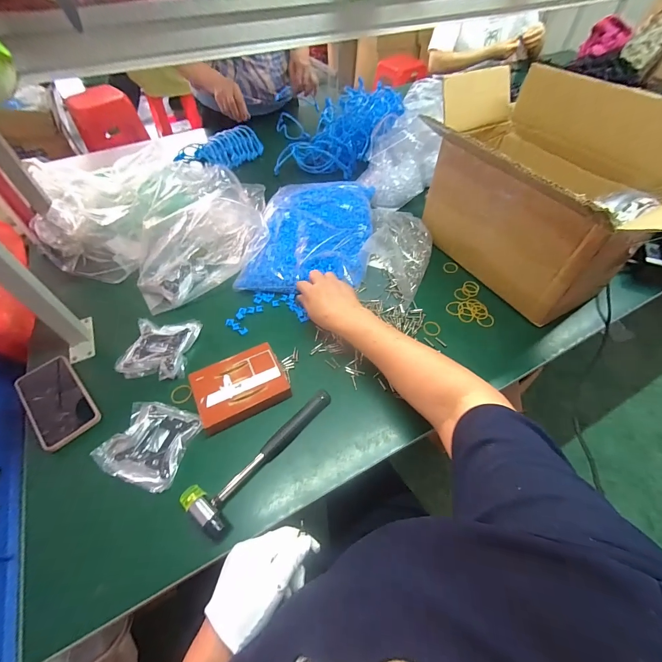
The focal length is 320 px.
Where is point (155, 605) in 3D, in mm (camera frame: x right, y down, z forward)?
(-371, 582, 678)

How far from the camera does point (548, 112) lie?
61.8 cm

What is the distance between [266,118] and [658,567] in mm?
1355

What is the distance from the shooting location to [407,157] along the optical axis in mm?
819

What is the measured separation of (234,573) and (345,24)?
2.361 feet

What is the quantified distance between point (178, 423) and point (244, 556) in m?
0.220

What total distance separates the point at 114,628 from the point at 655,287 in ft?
3.667

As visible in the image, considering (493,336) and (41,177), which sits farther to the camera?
(41,177)

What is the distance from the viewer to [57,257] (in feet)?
2.284

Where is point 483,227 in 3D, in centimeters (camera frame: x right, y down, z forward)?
(30.2, -20.6, 63.4)

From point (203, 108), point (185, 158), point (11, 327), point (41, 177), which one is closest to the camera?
point (11, 327)

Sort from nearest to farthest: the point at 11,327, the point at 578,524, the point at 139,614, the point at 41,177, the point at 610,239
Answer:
1. the point at 578,524
2. the point at 610,239
3. the point at 11,327
4. the point at 139,614
5. the point at 41,177

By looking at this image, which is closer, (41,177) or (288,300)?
(288,300)

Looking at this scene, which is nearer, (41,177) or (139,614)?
(139,614)

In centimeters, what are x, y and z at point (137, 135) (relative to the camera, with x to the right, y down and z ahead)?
(-128.6, -129.9, 212.8)

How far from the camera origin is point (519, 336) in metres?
0.621

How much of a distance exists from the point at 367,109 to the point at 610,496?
150.6 cm

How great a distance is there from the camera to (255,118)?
1.110 meters

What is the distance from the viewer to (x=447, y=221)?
70.0cm

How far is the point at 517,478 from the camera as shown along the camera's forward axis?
0.867 ft

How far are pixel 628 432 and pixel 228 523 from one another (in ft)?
4.977

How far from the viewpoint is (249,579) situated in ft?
1.115

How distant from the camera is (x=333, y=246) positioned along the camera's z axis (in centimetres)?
67.5
